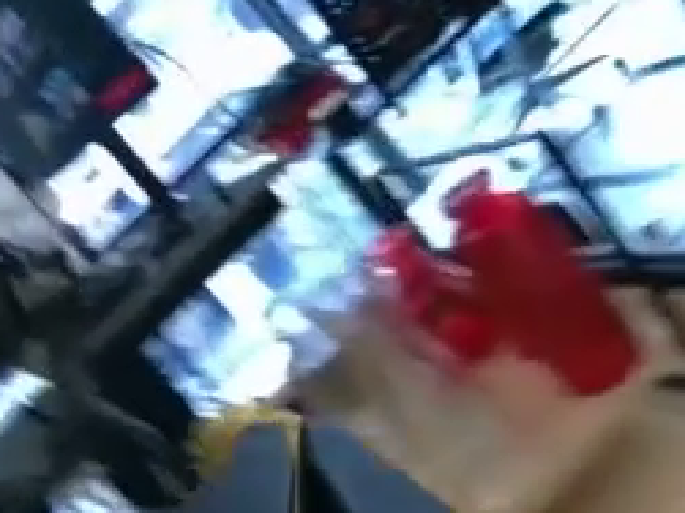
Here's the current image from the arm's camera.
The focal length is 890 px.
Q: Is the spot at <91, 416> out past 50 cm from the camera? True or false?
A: true
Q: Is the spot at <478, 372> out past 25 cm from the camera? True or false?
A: true
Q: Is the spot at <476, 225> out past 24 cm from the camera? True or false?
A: true
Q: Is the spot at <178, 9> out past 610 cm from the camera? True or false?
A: false
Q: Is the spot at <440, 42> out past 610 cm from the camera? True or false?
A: false
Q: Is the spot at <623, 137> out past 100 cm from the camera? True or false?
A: true
